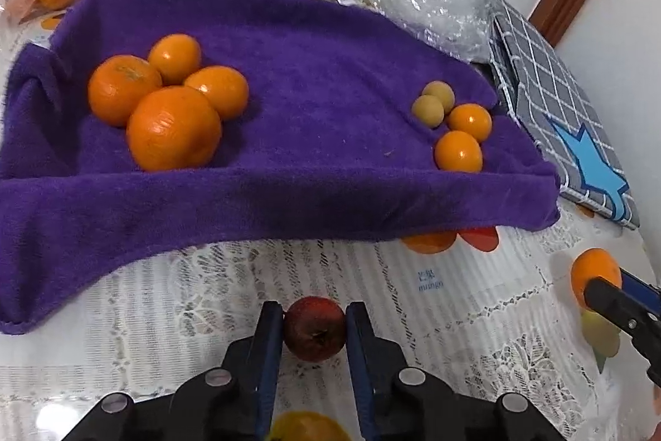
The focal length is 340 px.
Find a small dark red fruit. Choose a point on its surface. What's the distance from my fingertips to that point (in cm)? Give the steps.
Where the fingertips would meet: pixel (312, 314), depth: about 13.1 cm
Small dark red fruit: pixel (313, 321), depth: about 11.2 cm
Forward = object depth - fingertip depth = 11.2 - 13.1 = -1.9 cm
Right of the fingertips: about 0.0 cm
Down from the fingertips: about -0.2 cm
Distance = sqrt(forward^2 + right^2 + down^2) = sqrt((-1.9)^2 + 0.0^2 + (-0.2)^2) = 1.9 cm
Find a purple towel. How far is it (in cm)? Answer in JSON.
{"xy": [329, 153], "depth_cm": 19.2}
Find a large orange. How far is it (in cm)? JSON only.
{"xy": [223, 85], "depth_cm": 16.2}
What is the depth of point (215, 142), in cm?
14.7
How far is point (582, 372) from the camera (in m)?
0.161
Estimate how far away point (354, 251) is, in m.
0.167
